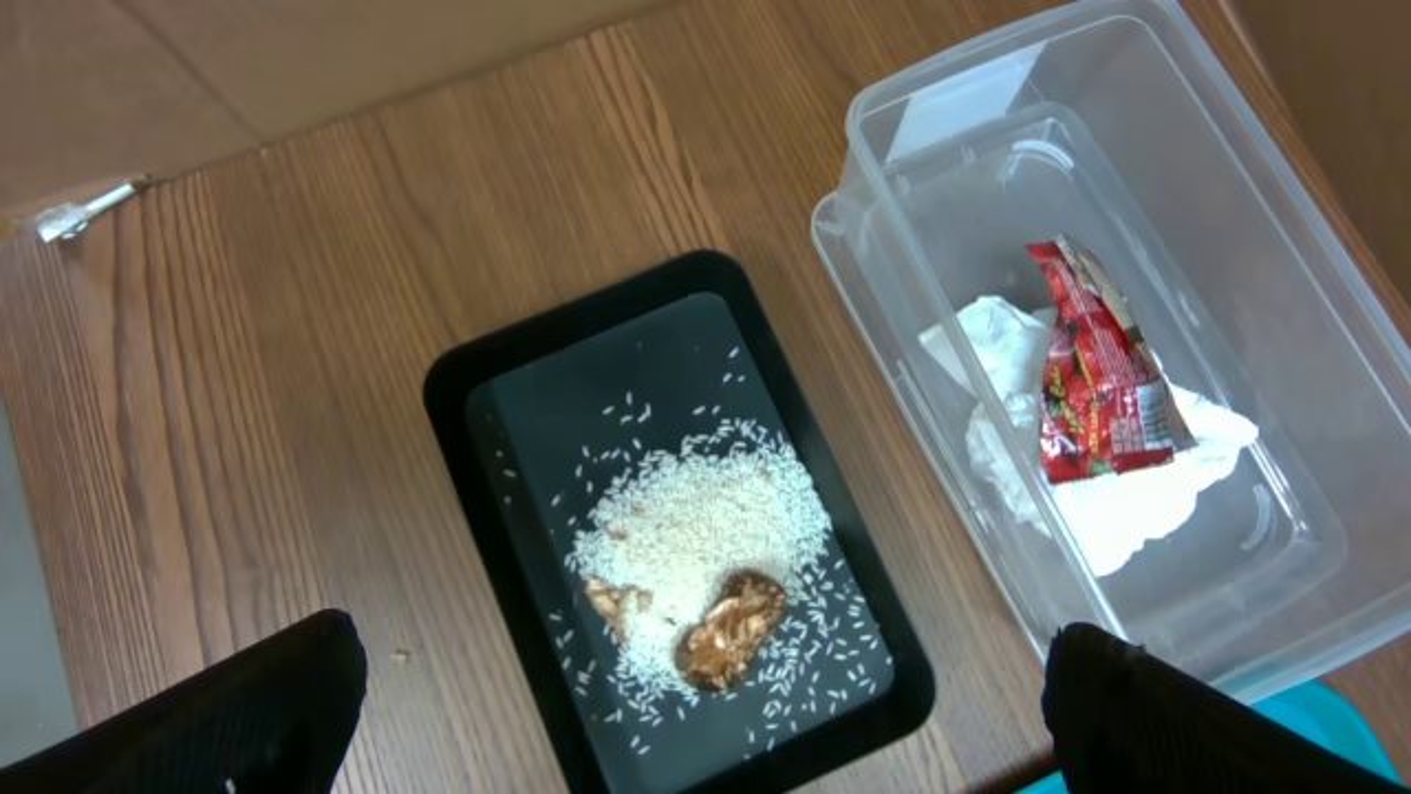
Question: The brown food scrap near <717, 649>: how wide (cm)? Leave out the unit.
Answer: 3.4

Question: Need to know how long the brown food scrap near <717, 649> is before moving on. (Unit: cm) Leave out the unit.
Answer: 6.9

Question: How far is the brown food scrap near <717, 649> from the black tray near <644, 340> (cm)? Leave out the unit.
Answer: 17.8

Question: Which is nearer to us in this shot, the red wrapper or the black tray?
Answer: red wrapper

